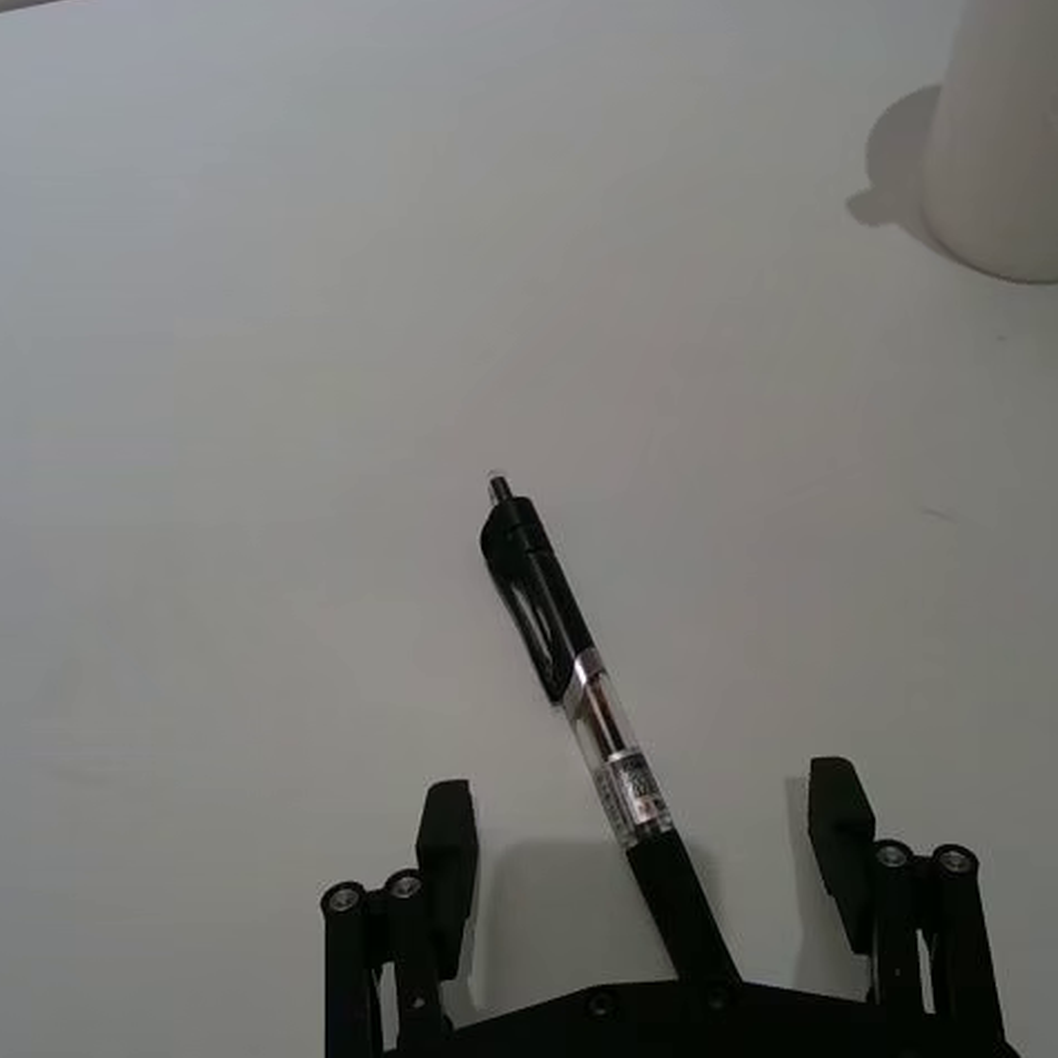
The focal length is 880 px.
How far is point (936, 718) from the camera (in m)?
0.19
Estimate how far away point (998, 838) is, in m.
0.18
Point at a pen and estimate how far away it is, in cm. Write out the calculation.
Pixel: (520, 555)
Edge pixels: (578, 743), (627, 721)
Span in the image = √((627 - 578)² + (743 - 721)²) = 54 px
Actual span ≈ 1.1 cm
Depth = focal length × actual span / span in the image = 880 × 1.1 / 54 = 17.9 cm
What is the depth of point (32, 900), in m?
0.17
